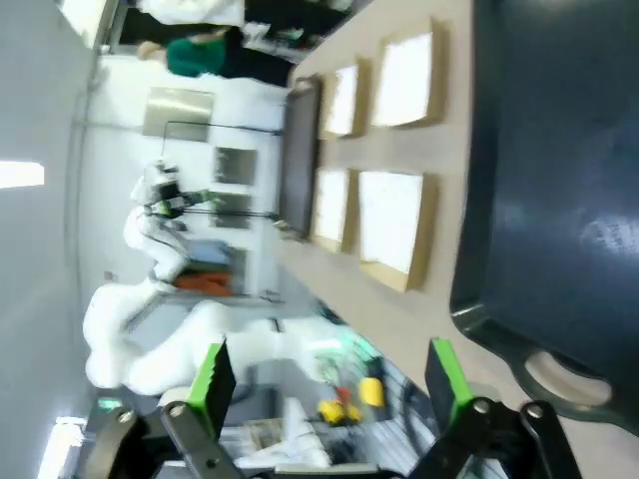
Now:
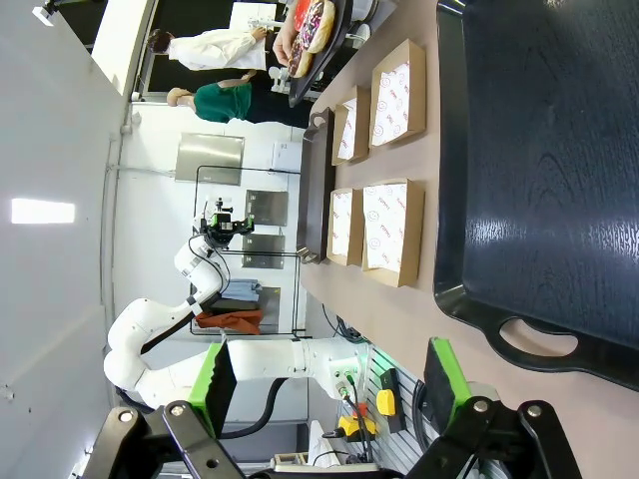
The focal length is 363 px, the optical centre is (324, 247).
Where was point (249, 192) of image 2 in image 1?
[217, 149]
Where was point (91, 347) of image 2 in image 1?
[58, 313]
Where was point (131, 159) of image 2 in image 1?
[98, 114]
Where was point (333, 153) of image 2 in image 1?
[321, 124]
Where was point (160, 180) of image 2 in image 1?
[127, 136]
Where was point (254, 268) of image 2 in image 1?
[221, 228]
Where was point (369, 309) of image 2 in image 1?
[361, 302]
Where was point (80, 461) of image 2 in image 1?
[51, 431]
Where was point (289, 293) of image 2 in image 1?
[258, 254]
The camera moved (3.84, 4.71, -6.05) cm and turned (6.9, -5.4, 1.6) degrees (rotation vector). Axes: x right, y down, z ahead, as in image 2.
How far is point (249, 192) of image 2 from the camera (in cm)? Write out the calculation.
Match in image 1: (217, 149)
Lens distortion: small
Without the rotation = (217, 149) rotated by (-6.9, 5.4, -1.6) degrees = (253, 199)
Shift in y = 199 - 192 = 7 px, too small to triangulate
Depth by eye ~ 419.8 cm
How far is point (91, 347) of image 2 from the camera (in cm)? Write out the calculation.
Match in image 1: (58, 313)
Lens distortion: too large to triangulate
Depth by eye ~ 309.7 cm
